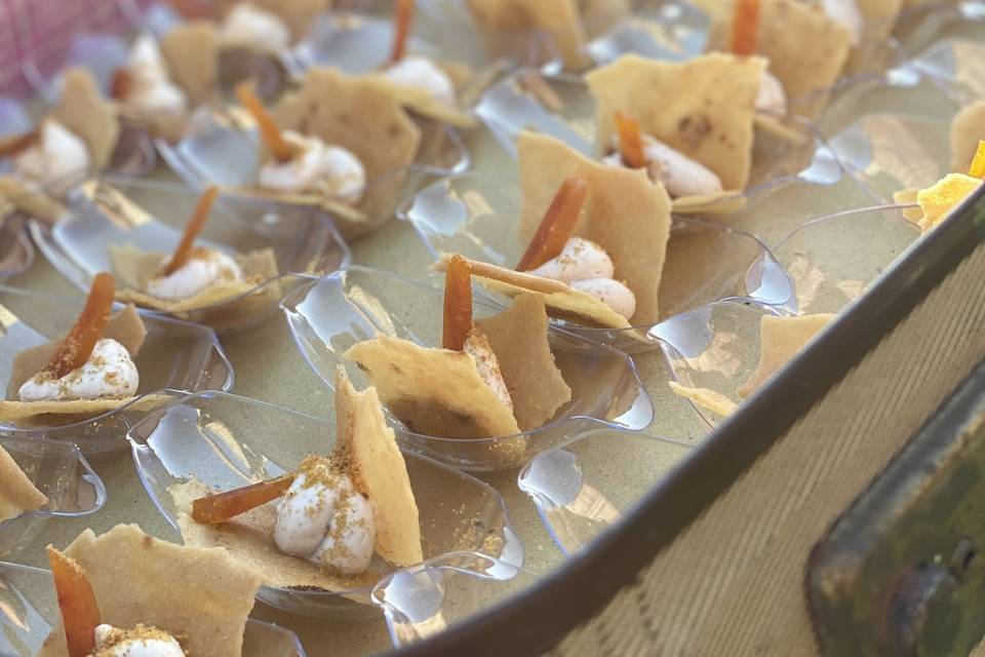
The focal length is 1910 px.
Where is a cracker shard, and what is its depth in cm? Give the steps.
Pixel: (379, 470)
Edges: (340, 365), (411, 565)
Size in pixels = √((411 - 340)² + (565 - 365)²) = 212 px
Physical size ≈ 4.2 cm
Depth = focal length · physical size / size in pixels = 1910 · 4.2 / 212 = 37.8 cm
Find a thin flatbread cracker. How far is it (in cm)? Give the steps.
Pixel: (258, 545)
Edges: (167, 490), (370, 584)
Size in pixels = √((370 - 167)² + (584 - 490)²) = 224 px
Physical size ≈ 4.5 cm
Depth = focal length · physical size / size in pixels = 1910 · 4.5 / 224 = 38.4 cm
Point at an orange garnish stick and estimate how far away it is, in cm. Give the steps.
Pixel: (84, 329)
Edges: (57, 378), (112, 276)
Size in pixels = √((112 - 57)² + (378 - 276)²) = 116 px
Physical size ≈ 2.6 cm
Depth = focal length · physical size / size in pixels = 1910 · 2.6 / 116 = 42.8 cm
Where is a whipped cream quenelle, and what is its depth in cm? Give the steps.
Pixel: (673, 169)
Edges: (616, 145), (721, 190)
Size in pixels = √((721 - 616)² + (190 - 145)²) = 114 px
Physical size ≈ 2.9 cm
Depth = focal length · physical size / size in pixels = 1910 · 2.9 / 114 = 48.6 cm
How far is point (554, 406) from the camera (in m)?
0.415
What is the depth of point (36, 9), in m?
0.651
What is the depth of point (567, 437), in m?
0.405
